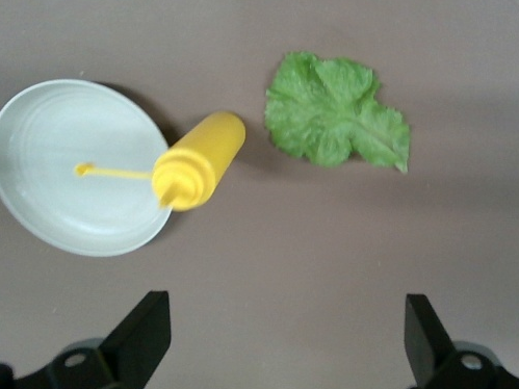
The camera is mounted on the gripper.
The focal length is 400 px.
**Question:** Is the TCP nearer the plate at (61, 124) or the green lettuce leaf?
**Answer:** green lettuce leaf

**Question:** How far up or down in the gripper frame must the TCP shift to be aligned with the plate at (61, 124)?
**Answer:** 63 mm up

